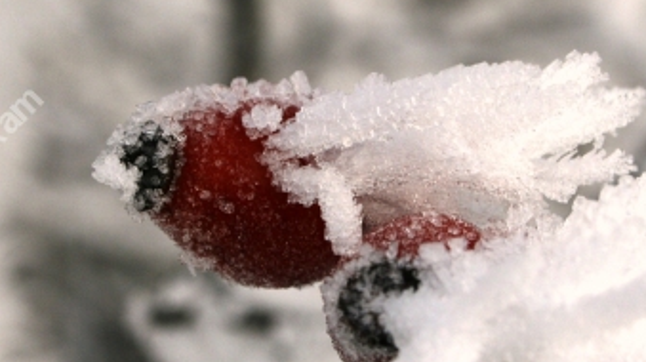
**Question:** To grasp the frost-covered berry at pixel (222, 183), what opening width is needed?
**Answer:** The real width of the frost-covered berry at pixel (222, 183) is roughly 0.013 m.

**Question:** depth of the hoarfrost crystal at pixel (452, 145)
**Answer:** The depth of the hoarfrost crystal at pixel (452, 145) is 0.055 m.

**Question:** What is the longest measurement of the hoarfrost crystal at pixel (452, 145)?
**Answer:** The estimate for the length of the hoarfrost crystal at pixel (452, 145) is 0.023 m.

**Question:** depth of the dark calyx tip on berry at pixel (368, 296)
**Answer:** The depth of the dark calyx tip on berry at pixel (368, 296) is 0.050 m.

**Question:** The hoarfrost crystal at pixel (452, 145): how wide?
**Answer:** A grasp on the hoarfrost crystal at pixel (452, 145) requires a jaw opening of about 0.010 m.

